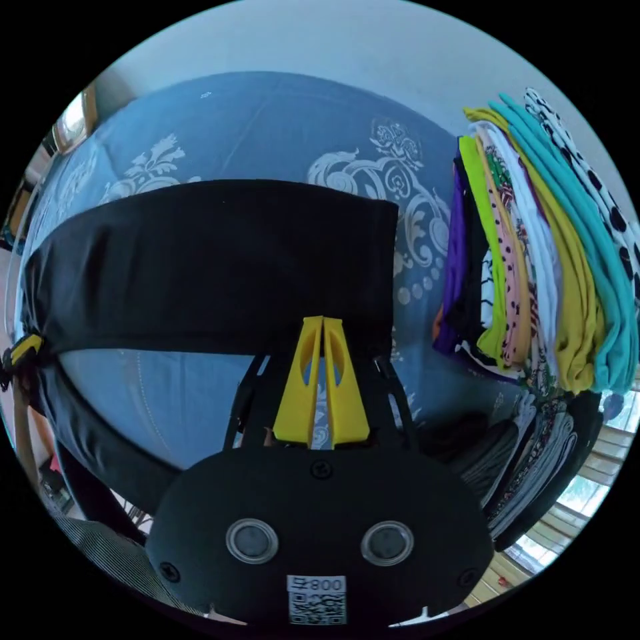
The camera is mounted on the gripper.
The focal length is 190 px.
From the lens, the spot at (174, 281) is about 156 mm away.
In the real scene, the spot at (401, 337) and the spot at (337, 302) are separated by 89 mm, point to point.
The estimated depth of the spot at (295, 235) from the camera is 175 mm.
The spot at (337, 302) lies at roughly 184 mm from the camera.
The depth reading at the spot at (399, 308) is 206 mm.
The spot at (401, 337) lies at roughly 207 mm from the camera.
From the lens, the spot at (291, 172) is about 178 mm away.
